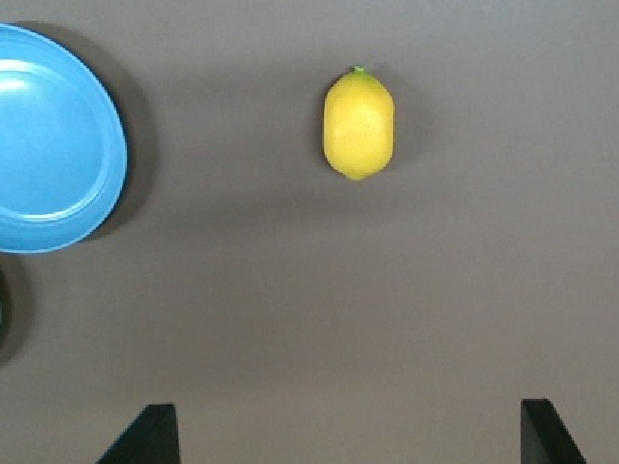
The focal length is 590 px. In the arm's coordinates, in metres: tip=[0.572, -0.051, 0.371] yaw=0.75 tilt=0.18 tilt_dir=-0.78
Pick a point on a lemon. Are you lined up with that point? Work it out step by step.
Lemon: pixel (360, 110)
Spot straight below the gripper: (367, 156)
Offset right in the image ≈ -0.005 m
Offset up in the image ≈ 0.036 m
Image right, in the arm's axes = (cos(yaw), sin(yaw)) = (cos(0.75), sin(0.75)) = (0.732, 0.682)
Image up, in the arm's axes = (-sin(yaw), cos(yaw)) = (-0.682, 0.732)
Move = offset right × image right + offset up × image up = -0.005 × (0.732, 0.682) + 0.036 × (-0.682, 0.732) = (-0.028, 0.023) m
Target = tip + move = (0.572, -0.051) + (-0.028, 0.023) = (0.544, -0.028) m
Length of the move = √((-0.028)² + 0.023²) = 0.036 m
Lined up (within 0.02 m)? 0.036 ≥ 0.02, so no
